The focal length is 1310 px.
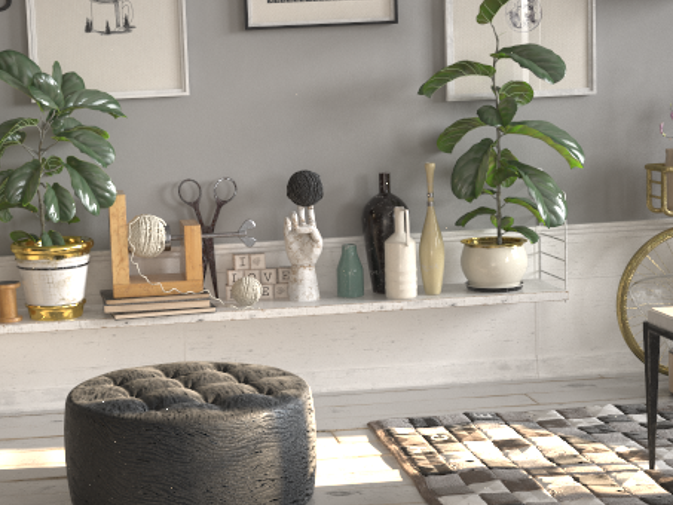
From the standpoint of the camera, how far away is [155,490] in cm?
349

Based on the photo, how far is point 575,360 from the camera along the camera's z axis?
17.4 feet

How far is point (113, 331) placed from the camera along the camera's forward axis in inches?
194

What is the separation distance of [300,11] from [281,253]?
91cm

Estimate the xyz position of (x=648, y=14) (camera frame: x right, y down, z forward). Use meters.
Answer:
(1.18, -0.91, 5.19)

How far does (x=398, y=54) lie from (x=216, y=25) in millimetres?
702

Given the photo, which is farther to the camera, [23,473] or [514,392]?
[514,392]

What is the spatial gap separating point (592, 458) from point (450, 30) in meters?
1.73

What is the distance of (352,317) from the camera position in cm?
511

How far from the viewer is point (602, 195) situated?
17.2ft

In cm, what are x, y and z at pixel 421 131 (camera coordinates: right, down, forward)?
(32, -46, 507)

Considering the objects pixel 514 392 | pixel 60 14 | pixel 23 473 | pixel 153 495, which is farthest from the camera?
pixel 514 392

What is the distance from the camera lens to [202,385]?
3820 millimetres

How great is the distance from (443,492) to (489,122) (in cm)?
146

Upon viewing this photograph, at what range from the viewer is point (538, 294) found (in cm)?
493

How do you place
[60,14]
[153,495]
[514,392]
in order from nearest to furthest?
[153,495], [60,14], [514,392]

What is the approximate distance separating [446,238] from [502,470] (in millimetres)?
1302

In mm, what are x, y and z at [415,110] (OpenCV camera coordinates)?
(294, -540, 5061)

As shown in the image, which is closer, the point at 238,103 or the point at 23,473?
the point at 23,473

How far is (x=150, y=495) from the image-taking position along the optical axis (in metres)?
3.49

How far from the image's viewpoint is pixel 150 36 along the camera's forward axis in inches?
189

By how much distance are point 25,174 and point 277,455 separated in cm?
146

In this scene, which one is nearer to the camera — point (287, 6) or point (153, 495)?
point (153, 495)
